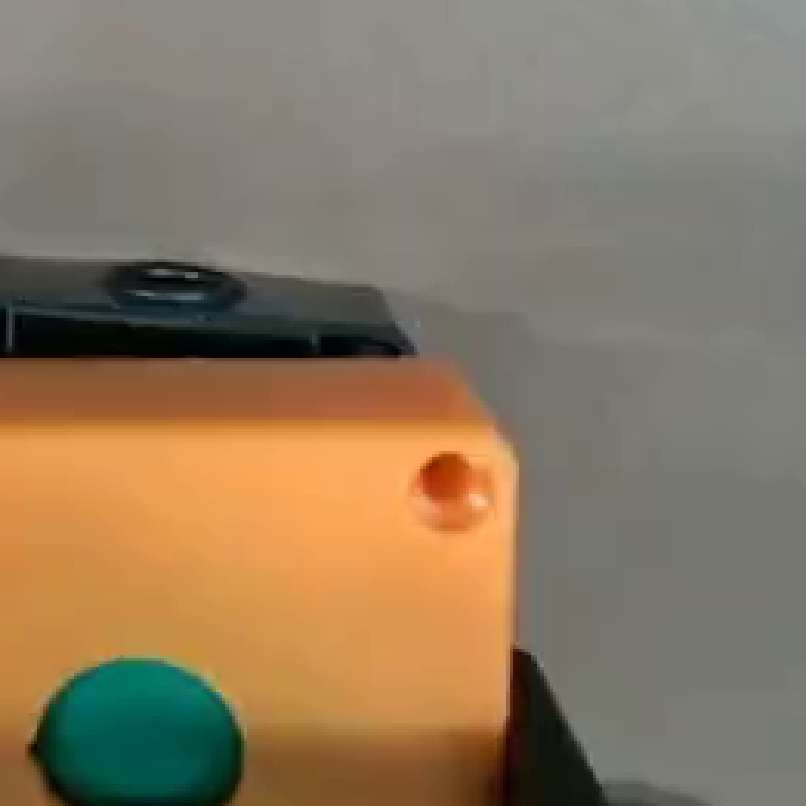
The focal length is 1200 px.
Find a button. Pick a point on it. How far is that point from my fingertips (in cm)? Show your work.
Where the fingertips would meet: pixel (164, 677), depth ≈ 15.6 cm
Button: pixel (137, 745), depth ≈ 12.6 cm
Ahead = object depth - fingertip depth = 12.6 - 15.6 = -3.0 cm
Right of the fingertips ≈ -0.1 cm
Down from the fingertips ≈ -0.3 cm
Straight-line distance = √(ahead² + right² + down²) = √((-3.0)² + (-0.1)² + (-0.3)²) = 3.0 cm
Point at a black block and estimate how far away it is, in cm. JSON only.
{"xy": [162, 310], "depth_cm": 17.0}
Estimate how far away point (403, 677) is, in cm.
12.4
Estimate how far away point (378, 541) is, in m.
0.122
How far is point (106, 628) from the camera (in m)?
0.124
